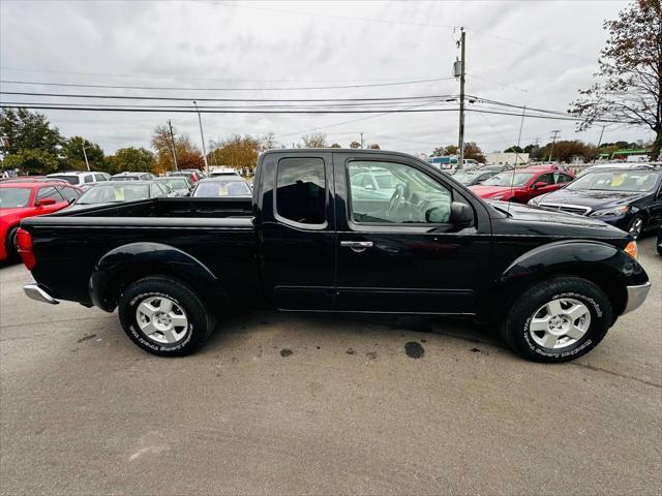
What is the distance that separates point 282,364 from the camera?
9.07 ft

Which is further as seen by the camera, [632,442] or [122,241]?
[122,241]

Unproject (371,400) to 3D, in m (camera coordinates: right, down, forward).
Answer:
(0.32, 1.18, 2.33)

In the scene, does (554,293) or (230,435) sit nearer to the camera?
(230,435)

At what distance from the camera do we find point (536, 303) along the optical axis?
2555 mm

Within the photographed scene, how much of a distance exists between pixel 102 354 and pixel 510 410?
3648 millimetres

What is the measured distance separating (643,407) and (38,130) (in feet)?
258

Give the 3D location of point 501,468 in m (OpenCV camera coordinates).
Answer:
(1.02, 1.32, 1.79)

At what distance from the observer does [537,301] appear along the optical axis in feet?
8.37

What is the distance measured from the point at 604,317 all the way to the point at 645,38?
771 inches

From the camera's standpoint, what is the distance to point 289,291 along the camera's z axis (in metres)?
2.73

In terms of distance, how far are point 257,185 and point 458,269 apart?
187 centimetres

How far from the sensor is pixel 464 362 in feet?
8.99

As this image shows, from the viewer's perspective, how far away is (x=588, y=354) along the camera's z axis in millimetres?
2846

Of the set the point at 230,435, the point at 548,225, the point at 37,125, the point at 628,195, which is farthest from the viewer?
the point at 37,125

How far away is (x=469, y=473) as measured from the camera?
178cm

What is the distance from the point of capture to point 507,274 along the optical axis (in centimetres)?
252

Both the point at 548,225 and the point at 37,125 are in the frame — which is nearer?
the point at 548,225

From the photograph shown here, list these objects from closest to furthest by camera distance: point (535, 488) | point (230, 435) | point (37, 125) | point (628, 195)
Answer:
1. point (535, 488)
2. point (230, 435)
3. point (628, 195)
4. point (37, 125)

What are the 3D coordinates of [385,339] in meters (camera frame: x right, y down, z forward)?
(0.56, 0.94, 3.08)

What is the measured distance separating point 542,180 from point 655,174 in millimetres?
3334

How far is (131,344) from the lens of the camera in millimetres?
3113

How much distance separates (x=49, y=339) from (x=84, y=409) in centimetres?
156
